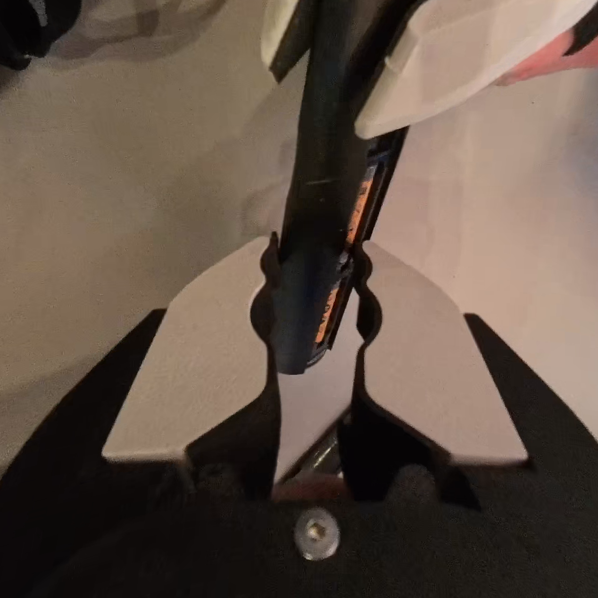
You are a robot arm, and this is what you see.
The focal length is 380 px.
(1) Check whether the distance from the camera to the spot at pixel (81, 192) exceeds 0.07 meters. Return a boolean.
Solution: True
(2) How far is the spot at pixel (204, 289) located from the spot at pixel (211, 453)? (in m)
Solution: 0.046 meters.
(3) How far is the spot at pixel (204, 289) from me, looking through this camera? (in m)
Solution: 0.102 meters.
(4) Distance of the spot at pixel (110, 427) from the lens? (in m)
Solution: 0.070 meters.
(5) I need the actual distance from the spot at pixel (81, 192) to the spot at pixel (380, 577), not the on-screen one. (in m)
Solution: 0.179 meters.
(6) Find the distance between the spot at pixel (211, 453) and the camera. (in m)
Solution: 0.068 meters.
